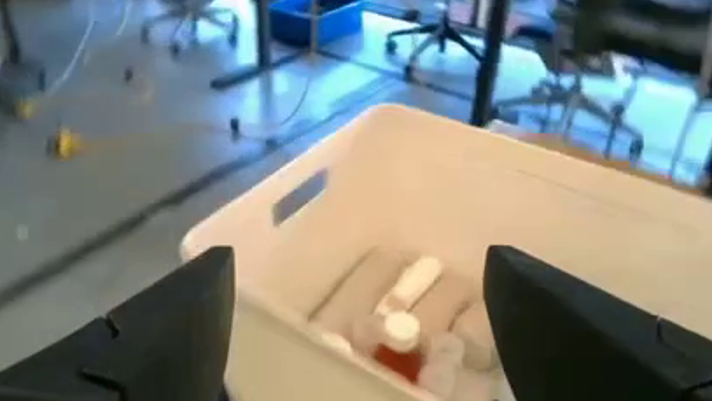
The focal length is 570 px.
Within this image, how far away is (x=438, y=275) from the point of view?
63.6 centimetres

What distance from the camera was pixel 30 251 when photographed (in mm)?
1902

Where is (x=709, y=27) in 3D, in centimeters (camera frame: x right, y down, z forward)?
(59.5, -29.5, 100.2)

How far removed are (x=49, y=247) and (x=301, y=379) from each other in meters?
1.874

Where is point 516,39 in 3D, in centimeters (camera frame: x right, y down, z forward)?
(71.8, -72.9, 259.8)

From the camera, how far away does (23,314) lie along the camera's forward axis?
1.681m

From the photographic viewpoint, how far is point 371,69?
3.288 metres

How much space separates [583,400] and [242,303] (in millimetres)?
316

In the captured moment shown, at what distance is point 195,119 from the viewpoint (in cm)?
271.7

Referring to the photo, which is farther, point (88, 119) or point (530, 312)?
point (88, 119)

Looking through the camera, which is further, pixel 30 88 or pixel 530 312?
pixel 30 88

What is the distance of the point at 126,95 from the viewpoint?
288.4 cm

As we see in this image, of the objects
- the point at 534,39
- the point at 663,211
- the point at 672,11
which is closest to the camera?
the point at 663,211

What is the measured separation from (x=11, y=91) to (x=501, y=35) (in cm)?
239.4

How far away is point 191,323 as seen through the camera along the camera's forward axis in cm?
7.6

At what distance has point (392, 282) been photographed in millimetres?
648

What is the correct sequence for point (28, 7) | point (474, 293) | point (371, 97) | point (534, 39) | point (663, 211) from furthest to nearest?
point (28, 7) → point (371, 97) → point (534, 39) → point (474, 293) → point (663, 211)

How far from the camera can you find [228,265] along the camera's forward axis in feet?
0.311

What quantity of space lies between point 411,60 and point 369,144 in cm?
282.1

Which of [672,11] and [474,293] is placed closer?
[474,293]

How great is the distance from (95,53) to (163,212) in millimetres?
1742

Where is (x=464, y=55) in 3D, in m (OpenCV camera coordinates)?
(0.647, -0.884, 3.472)

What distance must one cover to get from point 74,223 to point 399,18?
2.479m
